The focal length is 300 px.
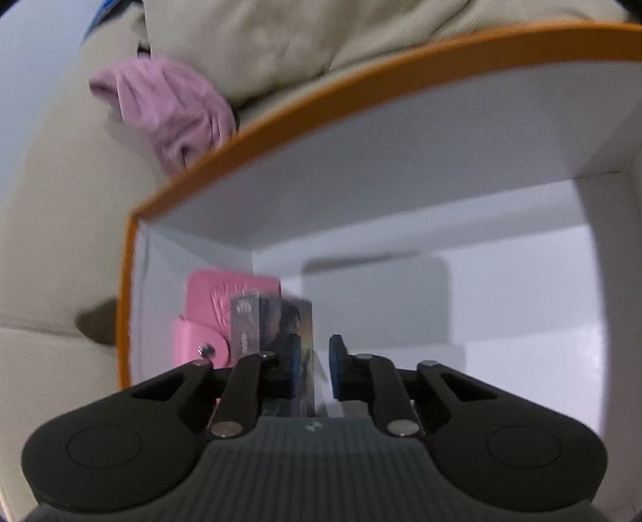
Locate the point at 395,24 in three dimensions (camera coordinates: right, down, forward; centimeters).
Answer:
(6.6, -20.4, 18.1)

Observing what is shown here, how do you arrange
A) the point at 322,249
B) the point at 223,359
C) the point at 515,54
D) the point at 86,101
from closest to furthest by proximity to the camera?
the point at 515,54 < the point at 223,359 < the point at 322,249 < the point at 86,101

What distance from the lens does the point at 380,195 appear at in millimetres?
159

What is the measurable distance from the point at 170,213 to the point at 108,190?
211 millimetres

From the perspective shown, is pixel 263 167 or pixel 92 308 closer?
pixel 263 167

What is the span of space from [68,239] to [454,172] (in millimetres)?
369

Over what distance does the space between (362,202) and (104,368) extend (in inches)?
11.95

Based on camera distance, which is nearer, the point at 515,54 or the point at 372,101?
the point at 515,54

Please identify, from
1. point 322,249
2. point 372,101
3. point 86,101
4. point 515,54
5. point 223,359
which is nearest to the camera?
point 515,54

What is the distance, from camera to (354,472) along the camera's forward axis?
1.76 inches

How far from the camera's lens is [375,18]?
0.18 metres

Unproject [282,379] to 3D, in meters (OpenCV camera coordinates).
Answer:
(-0.010, 0.033, 0.085)

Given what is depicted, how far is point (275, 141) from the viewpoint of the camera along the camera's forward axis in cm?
11.2

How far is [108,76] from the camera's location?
22.9 centimetres

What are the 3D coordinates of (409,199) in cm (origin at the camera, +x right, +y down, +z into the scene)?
(5.3, -4.0, 16.4)

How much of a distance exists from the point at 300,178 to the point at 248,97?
0.685 ft

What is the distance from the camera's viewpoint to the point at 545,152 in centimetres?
10.1

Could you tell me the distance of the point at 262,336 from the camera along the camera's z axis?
0.511ft

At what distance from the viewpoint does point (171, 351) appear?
0.18 m

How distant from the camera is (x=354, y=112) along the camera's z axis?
96mm

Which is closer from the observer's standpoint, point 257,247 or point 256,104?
point 257,247

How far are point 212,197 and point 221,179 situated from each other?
0.02m

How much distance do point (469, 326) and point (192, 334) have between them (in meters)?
0.17
